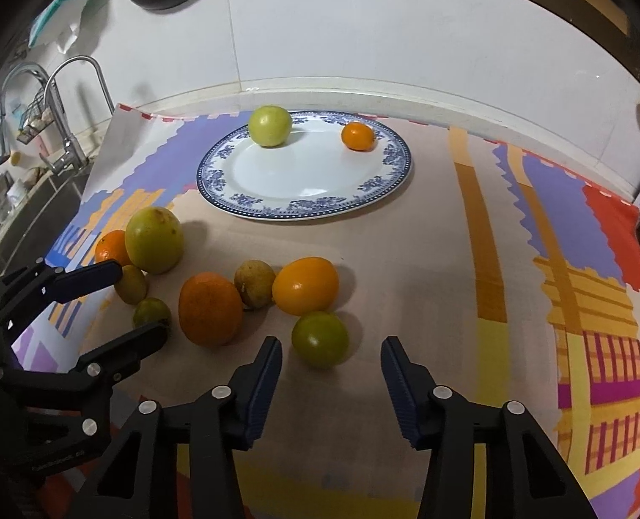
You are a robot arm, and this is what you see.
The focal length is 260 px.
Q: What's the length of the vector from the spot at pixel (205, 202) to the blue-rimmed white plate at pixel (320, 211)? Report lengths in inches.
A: It's about 4.5 inches.
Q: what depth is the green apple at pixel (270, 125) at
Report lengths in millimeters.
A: 249 millimeters from the camera.
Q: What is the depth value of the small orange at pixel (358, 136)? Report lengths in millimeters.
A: About 246 millimeters from the camera.
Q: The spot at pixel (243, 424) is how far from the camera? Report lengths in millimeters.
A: 65 millimeters or so.
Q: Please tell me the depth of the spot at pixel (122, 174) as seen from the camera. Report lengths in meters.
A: Estimated at 0.302 meters.
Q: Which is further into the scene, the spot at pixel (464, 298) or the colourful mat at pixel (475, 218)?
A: The colourful mat at pixel (475, 218), I'd say.
